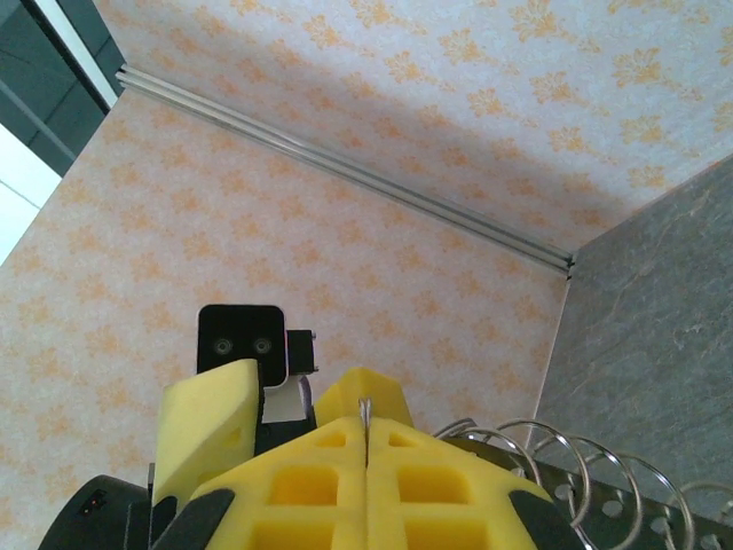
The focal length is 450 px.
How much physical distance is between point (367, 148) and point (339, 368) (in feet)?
1.320

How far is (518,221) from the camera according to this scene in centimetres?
84.8

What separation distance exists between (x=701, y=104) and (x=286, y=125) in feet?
2.122

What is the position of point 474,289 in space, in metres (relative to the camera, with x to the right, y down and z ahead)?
(0.200, 0.035, 0.865)

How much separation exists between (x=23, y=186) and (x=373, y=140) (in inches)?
87.48

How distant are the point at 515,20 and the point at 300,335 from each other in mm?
450

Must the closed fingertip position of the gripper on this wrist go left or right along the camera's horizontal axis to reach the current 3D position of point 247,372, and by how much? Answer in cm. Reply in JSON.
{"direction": "left", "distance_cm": 3.3}

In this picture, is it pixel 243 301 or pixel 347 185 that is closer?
pixel 243 301

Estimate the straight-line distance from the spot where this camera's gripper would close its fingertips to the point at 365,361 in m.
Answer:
0.718

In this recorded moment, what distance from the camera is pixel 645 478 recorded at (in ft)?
1.471

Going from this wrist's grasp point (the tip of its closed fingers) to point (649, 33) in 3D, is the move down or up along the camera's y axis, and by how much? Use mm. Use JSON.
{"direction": "up", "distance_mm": 274}

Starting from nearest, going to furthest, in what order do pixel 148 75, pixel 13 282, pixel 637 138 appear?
1. pixel 637 138
2. pixel 13 282
3. pixel 148 75

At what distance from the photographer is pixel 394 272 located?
85.4 centimetres

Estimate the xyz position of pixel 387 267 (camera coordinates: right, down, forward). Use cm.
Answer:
(3.1, -0.7, 85.4)

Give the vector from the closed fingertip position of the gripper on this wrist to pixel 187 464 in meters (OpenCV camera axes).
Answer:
(-0.047, 0.014, 0.020)

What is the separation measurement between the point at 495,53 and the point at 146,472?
79.4 centimetres

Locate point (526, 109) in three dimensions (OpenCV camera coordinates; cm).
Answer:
(20.8, -21.7, 59.8)

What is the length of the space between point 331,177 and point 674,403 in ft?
2.192

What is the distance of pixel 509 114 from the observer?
2.023 ft

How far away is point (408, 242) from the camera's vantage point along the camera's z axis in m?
0.874

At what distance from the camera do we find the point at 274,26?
2.084ft

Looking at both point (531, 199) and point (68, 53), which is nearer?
point (531, 199)

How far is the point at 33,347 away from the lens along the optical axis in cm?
73.6

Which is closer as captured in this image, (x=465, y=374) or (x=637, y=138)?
(x=637, y=138)

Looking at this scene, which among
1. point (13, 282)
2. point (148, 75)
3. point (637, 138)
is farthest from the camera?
point (148, 75)

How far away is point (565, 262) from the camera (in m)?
0.879

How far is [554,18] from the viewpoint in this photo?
1.546 ft
